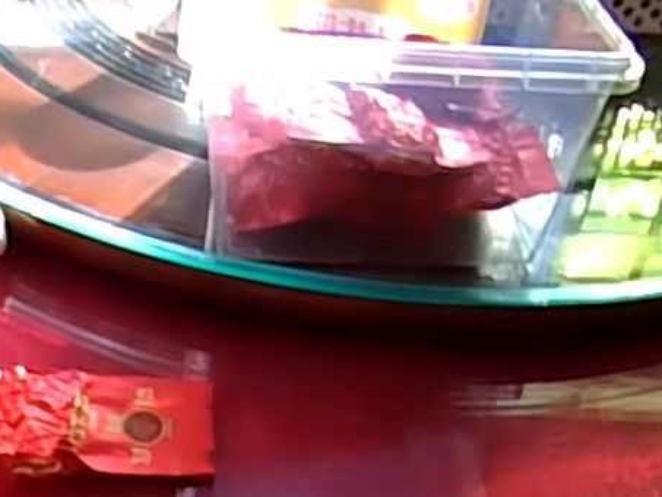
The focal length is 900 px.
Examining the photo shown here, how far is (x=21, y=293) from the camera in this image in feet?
1.645

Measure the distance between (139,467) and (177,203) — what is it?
0.483ft

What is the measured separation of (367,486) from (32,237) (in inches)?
9.72

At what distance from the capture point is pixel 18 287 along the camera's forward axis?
500 millimetres

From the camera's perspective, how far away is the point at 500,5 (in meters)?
0.496

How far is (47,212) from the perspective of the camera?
0.468 metres

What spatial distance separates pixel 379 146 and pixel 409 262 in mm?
77

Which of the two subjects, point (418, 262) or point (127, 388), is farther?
point (418, 262)

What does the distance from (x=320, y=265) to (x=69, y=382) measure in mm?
136

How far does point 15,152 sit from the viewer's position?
49.4 cm

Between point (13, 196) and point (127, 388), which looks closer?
point (127, 388)

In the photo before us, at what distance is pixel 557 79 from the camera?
37.6 cm

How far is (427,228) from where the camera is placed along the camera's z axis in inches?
17.89

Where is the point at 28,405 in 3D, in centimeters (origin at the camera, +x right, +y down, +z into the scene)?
(-12.9, 6.7, 38.7)

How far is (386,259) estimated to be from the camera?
46.3 cm

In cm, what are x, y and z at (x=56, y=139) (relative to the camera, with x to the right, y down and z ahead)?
(-15.6, -6.2, 51.3)

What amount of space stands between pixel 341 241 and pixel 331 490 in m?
0.181

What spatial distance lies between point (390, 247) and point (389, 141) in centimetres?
6.7

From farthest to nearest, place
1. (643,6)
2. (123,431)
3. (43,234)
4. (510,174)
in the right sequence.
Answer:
(643,6), (43,234), (510,174), (123,431)

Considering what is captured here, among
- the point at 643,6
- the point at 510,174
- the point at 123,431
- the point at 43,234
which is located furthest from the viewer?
the point at 643,6

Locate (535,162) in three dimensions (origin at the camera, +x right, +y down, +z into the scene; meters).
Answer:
(0.101, -0.042, 0.447)

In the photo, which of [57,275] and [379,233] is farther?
[57,275]

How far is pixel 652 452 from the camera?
0.435 meters
